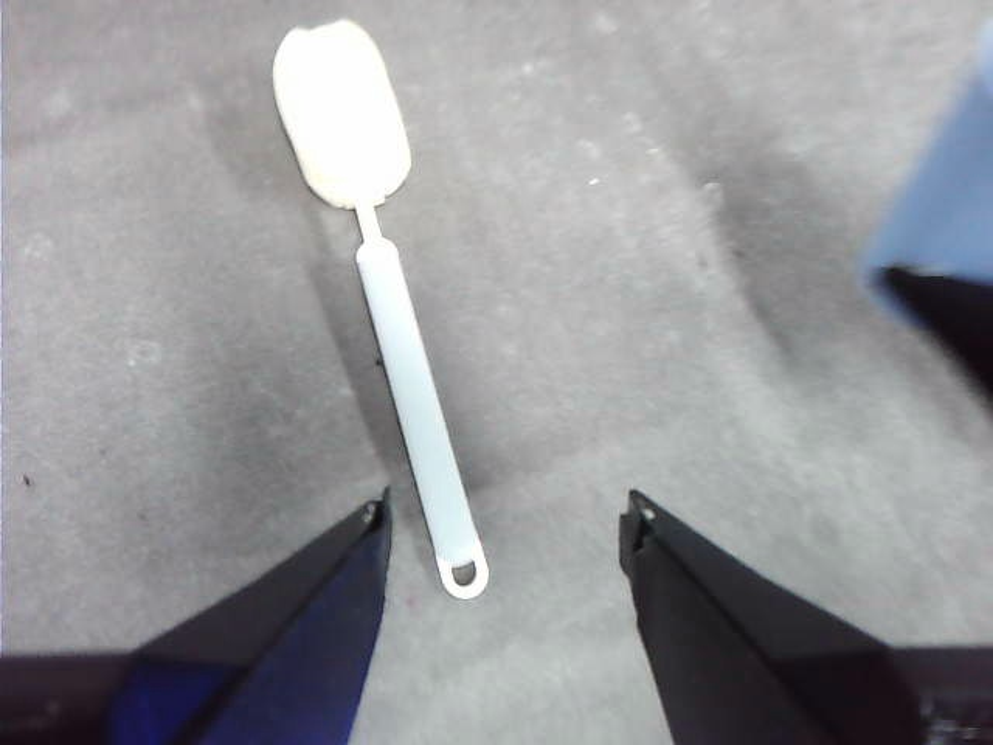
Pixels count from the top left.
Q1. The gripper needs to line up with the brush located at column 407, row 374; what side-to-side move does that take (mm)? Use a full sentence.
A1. The side offset from the fingertips to the brush located at column 407, row 374 works out to 44 mm left.

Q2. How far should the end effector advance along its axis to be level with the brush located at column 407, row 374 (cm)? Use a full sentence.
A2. To be level with the brush located at column 407, row 374, the gripper must still advance 17.5 cm.

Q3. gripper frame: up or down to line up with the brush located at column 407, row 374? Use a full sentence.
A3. To aim directly at the brush located at column 407, row 374, the end effector must shift, in its own frame, down.

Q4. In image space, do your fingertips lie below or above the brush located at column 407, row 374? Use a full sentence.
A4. The fingertips appear below the brush located at column 407, row 374 in the shot.

